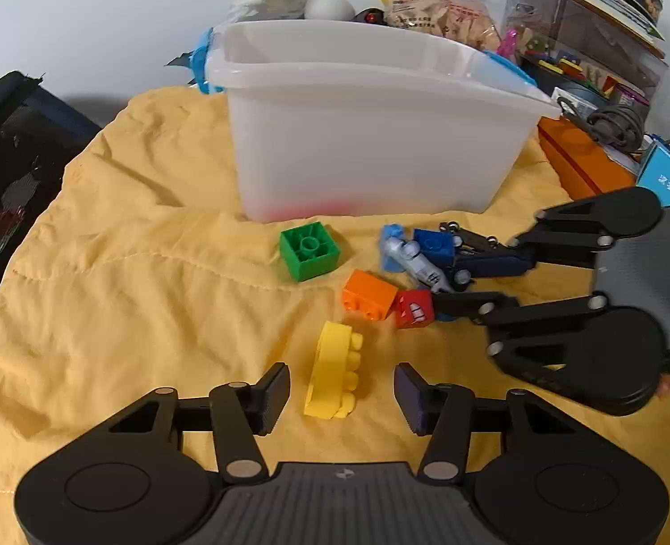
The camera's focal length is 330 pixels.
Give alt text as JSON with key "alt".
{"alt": "Two black grippers over a yellow cloth with colourful toy bricks and a white plastic tub"}

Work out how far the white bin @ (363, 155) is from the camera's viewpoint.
236 mm

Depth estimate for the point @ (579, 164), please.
365 mm

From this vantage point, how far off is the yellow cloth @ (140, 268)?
220 mm

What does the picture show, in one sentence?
A black gripper is open around a yellow toy brick on a yellow cloth, with other colourful toys, a second gripper and a white plastic tub nearby.

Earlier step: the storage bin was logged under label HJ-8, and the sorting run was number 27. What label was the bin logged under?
The bin was logged under label HJ-8.

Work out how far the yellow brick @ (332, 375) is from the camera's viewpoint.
168 mm

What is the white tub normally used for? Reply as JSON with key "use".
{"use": "storing or carrying things"}

